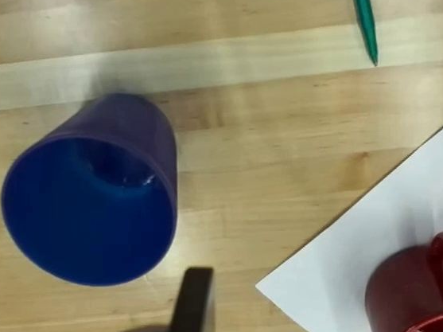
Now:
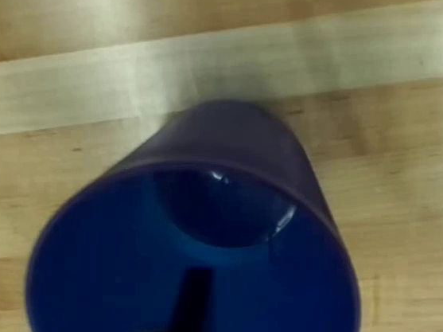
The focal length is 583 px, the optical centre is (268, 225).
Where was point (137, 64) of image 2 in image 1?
[64, 70]
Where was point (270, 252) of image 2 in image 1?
[151, 189]
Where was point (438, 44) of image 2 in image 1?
[249, 62]
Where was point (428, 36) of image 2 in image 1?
[243, 57]
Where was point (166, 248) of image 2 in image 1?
[84, 185]
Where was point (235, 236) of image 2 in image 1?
[130, 179]
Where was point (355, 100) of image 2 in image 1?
[201, 95]
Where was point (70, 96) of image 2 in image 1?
[20, 89]
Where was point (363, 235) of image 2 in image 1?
[213, 179]
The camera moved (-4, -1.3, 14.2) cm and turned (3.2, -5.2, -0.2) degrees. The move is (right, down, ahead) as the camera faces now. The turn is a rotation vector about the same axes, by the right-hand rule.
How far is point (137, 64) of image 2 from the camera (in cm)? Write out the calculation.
Same point in image 1: (64, 70)
Lens distortion: small
With the camera's turn undone = (64, 70) rotated by (-3.2, 5.2, 0.2) degrees = (124, 107)
Disparity in y = 107 - 64 = 43 px
Pixels from centre = 107 - 225 = -118 px
Depth = (focal length * move down - pixels from centre * move ahead) / disparity = (583 * (-1.3) - (-118) * 14.2) / 43 = (-757.9 - (-1675.6)) / 43 = 917.7 / 43 = 21.3 cm
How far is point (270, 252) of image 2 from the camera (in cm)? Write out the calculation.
Same point in image 1: (151, 189)
Lens distortion: small
With the camera's turn undone = (151, 189) rotated by (-3.2, 5.2, 0.2) degrees = (205, 222)
Disparity in x = 205 - 270 = -65 px
Pixels from centre = 205 - 268 = -63 px
Depth = (focal length * move right - pixels from centre * move ahead) / disparity = (583 * (-4) - (-63) * 14.2) / (-65) = (-2332 - (-894.6)) / (-65) = -1437.4 / (-65) = 22.1 cm
